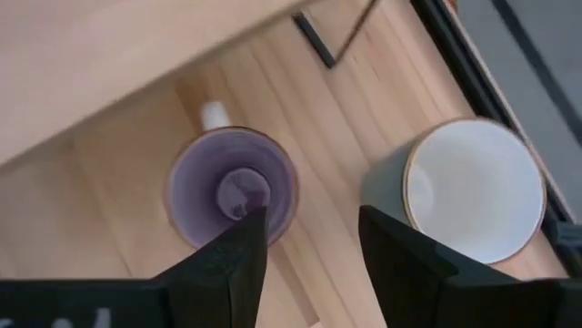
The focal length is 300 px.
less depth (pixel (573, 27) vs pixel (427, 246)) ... pixel (427, 246)
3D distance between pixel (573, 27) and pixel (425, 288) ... 171.4 centimetres
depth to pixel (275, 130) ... 30.1 centimetres
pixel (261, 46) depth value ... 31.3 centimetres
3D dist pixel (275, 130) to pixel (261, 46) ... 9.4 centimetres
